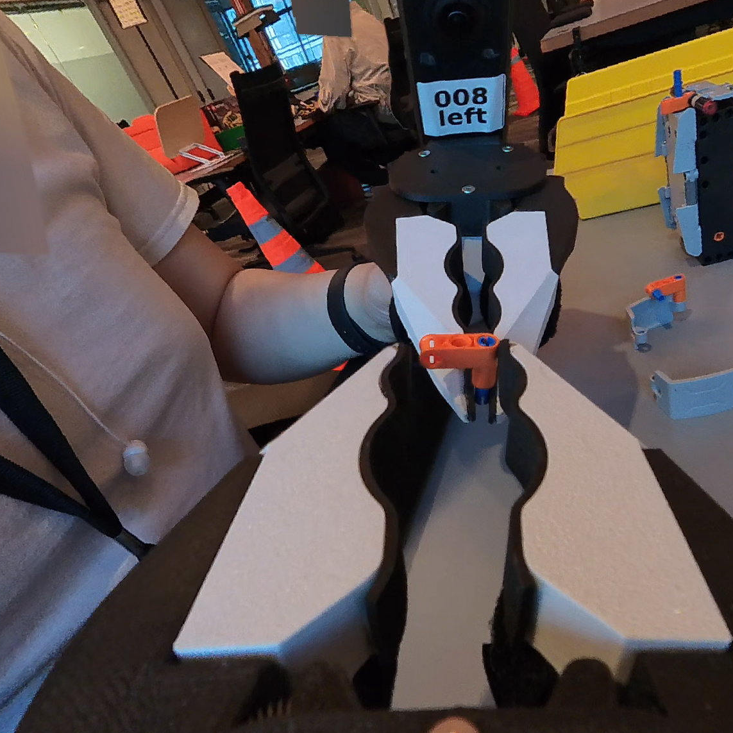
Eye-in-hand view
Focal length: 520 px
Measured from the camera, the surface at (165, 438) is 33.7 cm away.
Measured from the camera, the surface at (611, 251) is 42.8 cm away.
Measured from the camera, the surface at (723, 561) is 6.4 cm away.
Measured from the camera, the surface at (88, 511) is 27.2 cm away.
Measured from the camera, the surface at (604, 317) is 34.6 cm away.
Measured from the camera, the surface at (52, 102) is 36.1 cm away.
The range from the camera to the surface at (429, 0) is 19.9 cm.
